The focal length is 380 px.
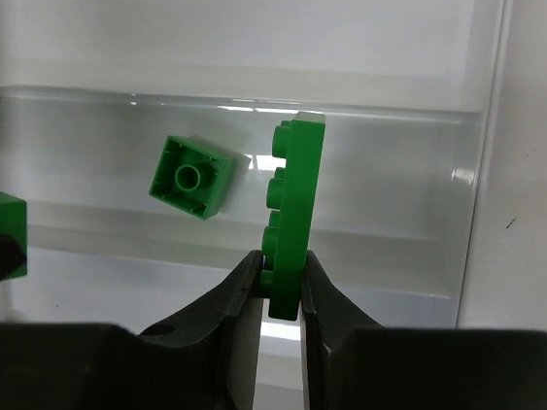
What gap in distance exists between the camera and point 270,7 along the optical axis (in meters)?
0.191

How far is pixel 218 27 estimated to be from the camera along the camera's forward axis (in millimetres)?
198

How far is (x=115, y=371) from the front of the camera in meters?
0.034

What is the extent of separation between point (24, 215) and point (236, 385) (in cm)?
12.6

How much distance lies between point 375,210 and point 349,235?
19 mm

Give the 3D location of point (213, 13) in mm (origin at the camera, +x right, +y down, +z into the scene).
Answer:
(-31, -98, 197)

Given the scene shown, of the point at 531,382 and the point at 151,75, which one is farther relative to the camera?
the point at 151,75

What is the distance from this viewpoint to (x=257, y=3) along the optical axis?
0.630 ft

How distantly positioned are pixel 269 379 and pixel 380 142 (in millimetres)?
148

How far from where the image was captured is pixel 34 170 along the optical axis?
9.11 inches

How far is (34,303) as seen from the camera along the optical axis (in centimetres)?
24.6

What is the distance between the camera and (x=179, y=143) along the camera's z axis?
7.56 inches

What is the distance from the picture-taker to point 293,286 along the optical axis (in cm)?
11.7

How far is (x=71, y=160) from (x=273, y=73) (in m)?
0.127

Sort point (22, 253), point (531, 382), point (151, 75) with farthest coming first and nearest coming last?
point (151, 75), point (22, 253), point (531, 382)

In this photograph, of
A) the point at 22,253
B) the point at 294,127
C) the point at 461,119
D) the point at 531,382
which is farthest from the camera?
the point at 461,119

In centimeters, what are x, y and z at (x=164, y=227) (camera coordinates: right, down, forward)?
(-6.1, 1.3, 22.0)

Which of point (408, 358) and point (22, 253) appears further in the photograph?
point (22, 253)

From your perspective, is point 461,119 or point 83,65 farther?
point 83,65

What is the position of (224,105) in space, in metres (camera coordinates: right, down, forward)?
(-0.025, -0.052, 0.203)

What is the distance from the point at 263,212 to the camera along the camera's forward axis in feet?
0.677

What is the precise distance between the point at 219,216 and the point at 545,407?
19.1 cm

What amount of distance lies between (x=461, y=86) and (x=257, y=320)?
145mm
